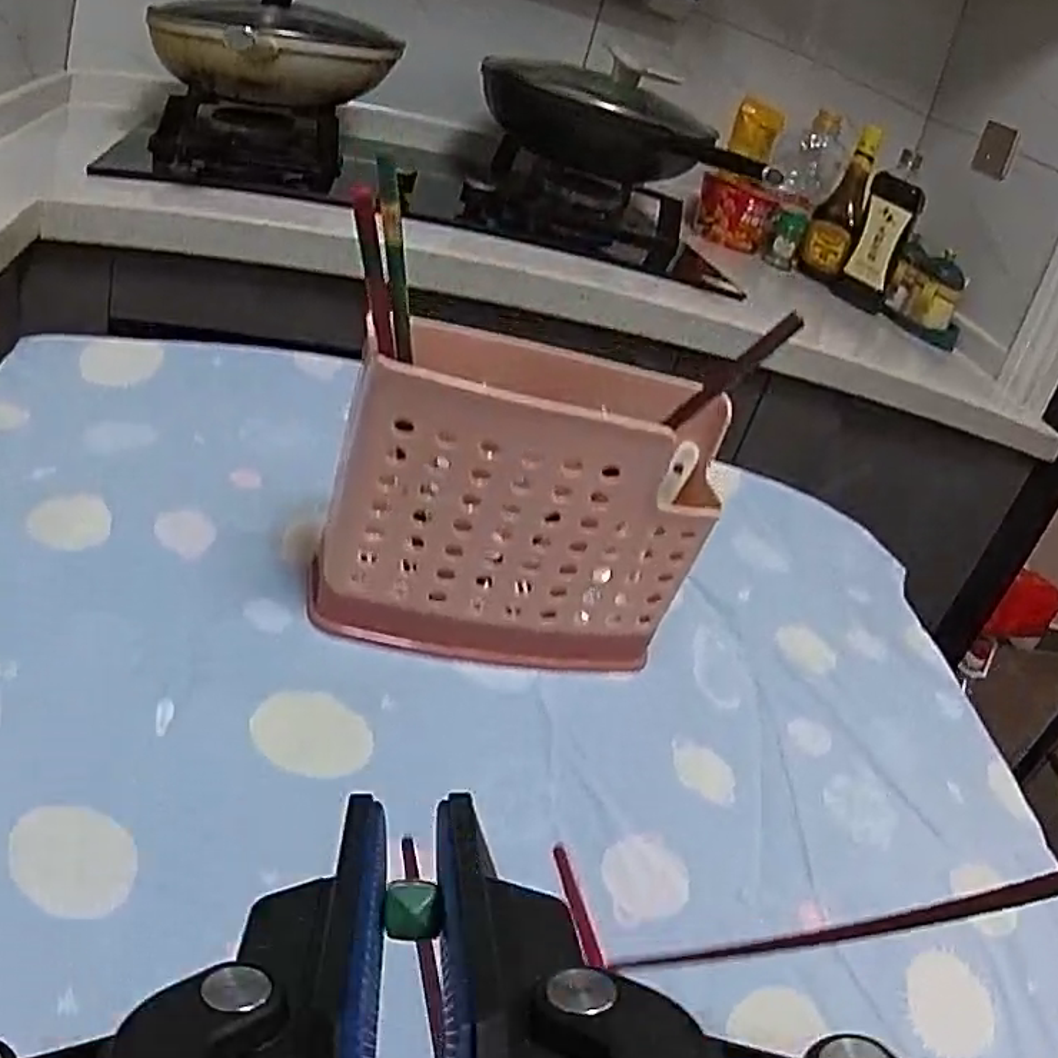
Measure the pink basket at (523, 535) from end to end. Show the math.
Real span ≈ 15.8 cm
Edges: (487, 662), (562, 350)
Apparent span = √((562 - 487)² + (662 - 350)²) = 321 px
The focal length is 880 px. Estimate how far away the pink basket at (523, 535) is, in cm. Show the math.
Distance = focal length × real span / apparent span = 880 × 15.8 / 321 = 43.3 cm
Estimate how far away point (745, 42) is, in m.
1.16
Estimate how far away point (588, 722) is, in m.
0.42
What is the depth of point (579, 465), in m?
0.38
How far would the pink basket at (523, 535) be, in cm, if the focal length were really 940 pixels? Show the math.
Distance = focal length × real span / apparent span = 940 × 15.8 / 321 = 46.3 cm
